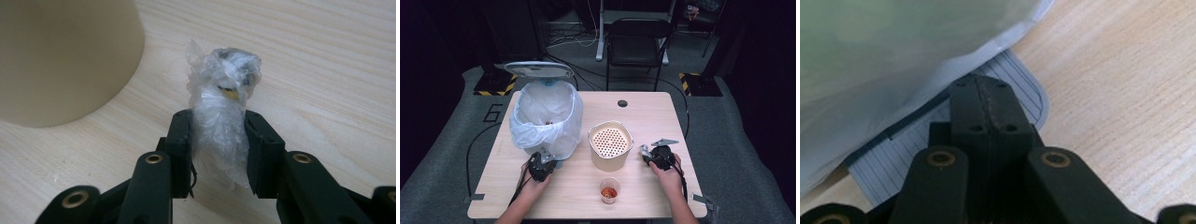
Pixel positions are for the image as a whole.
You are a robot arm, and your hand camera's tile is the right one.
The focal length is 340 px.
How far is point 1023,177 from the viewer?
0.082 m

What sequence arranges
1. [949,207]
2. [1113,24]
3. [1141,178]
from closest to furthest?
[949,207] → [1141,178] → [1113,24]

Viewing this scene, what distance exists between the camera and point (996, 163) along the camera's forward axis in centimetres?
8.1

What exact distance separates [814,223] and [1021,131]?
0.151 feet

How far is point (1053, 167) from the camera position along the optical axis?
71 millimetres

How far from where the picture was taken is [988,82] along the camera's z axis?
110 mm

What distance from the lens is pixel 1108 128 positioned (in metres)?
0.127

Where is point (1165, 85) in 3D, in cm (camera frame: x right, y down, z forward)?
(6.0, -1.0, 13.4)

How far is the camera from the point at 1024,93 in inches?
5.06

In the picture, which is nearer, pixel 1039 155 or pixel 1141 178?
pixel 1039 155

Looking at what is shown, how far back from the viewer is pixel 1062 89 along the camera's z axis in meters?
0.132

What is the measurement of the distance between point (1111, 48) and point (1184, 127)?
1.47 inches

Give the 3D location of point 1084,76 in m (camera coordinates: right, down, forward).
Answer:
(0.032, -0.014, 0.134)

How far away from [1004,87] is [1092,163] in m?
0.042

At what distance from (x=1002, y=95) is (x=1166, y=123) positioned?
6.5 centimetres

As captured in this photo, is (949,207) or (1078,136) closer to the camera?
(949,207)

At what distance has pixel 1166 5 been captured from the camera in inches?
5.74
